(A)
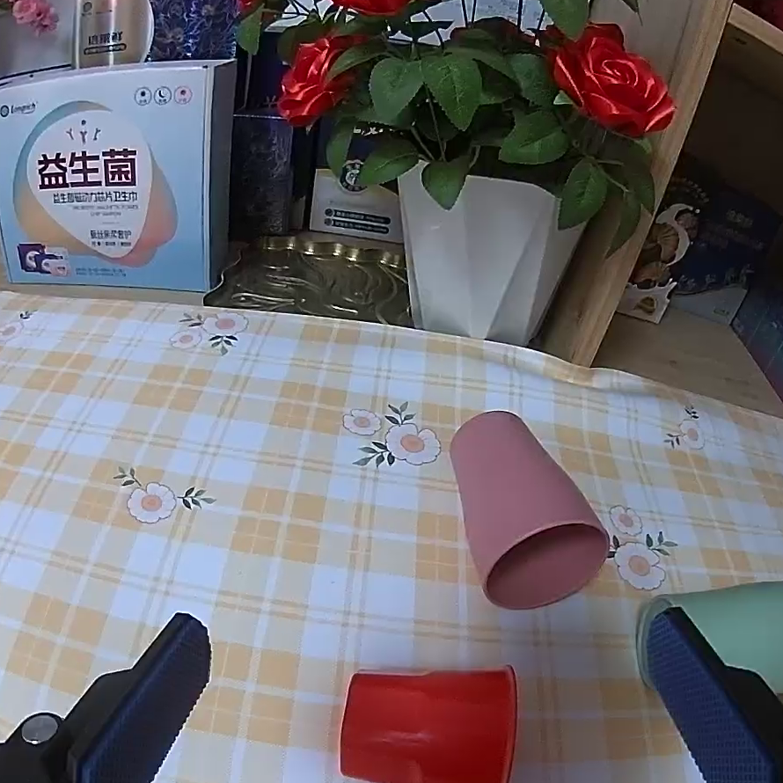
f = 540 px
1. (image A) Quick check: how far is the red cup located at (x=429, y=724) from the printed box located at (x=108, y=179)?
52.7 cm
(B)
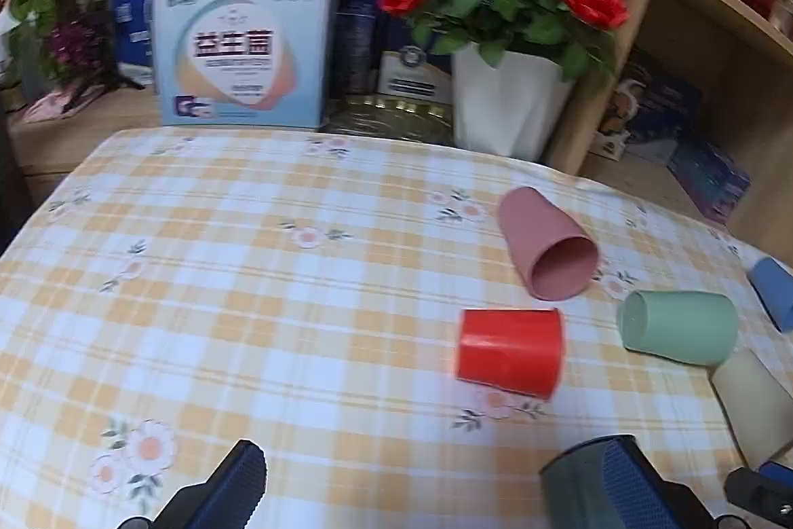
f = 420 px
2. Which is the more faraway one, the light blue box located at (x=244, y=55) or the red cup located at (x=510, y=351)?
the light blue box
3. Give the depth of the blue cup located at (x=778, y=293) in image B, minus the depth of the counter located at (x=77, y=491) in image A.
15.2 cm
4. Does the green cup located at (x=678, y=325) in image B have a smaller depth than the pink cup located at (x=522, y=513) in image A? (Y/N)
N
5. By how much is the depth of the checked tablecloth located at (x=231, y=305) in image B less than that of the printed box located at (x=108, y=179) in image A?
10.5 cm
